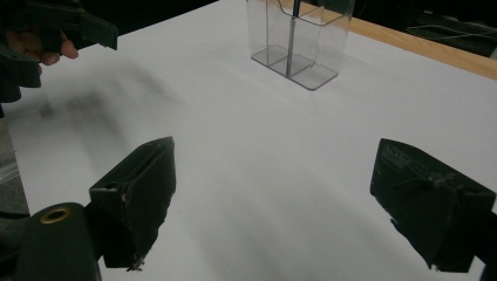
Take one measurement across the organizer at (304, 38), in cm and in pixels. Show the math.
Real size ≈ 13.4 cm
Edge pixels: (250, 45), (345, 45)
Size in pixels = 345 - 250 = 95 px
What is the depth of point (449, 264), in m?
0.066
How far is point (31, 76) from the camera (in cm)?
18.6
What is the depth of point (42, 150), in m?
0.292
